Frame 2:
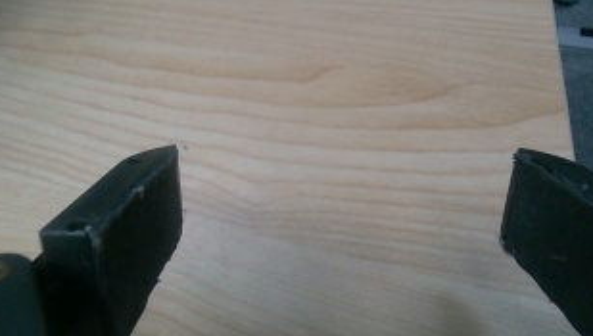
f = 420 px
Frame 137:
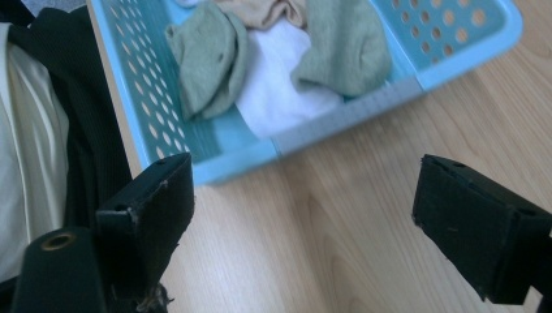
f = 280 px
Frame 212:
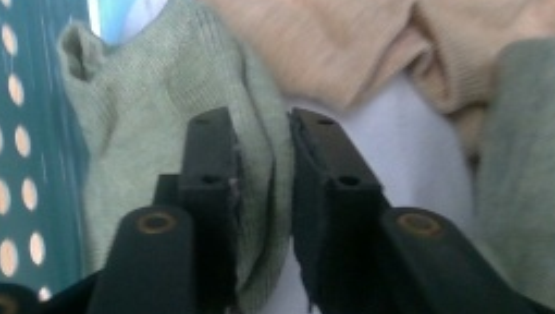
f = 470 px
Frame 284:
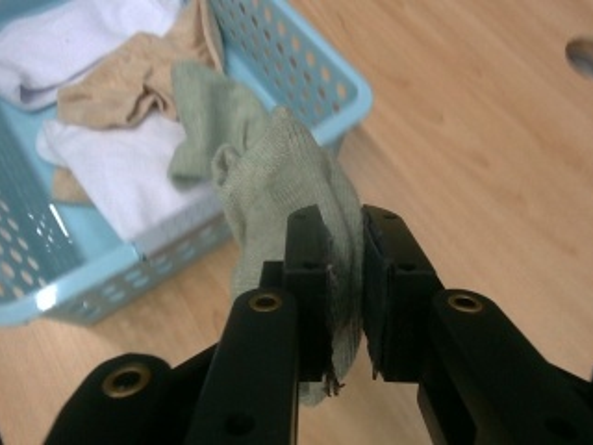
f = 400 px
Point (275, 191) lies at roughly 12 cm from the camera.
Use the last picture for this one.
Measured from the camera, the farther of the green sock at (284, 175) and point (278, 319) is the green sock at (284, 175).
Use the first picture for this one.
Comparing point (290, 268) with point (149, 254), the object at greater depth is point (290, 268).
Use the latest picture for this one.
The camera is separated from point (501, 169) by 30 cm.
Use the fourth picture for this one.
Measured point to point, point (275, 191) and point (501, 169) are 24 cm apart.
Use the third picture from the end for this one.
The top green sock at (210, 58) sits 20 cm from the camera.
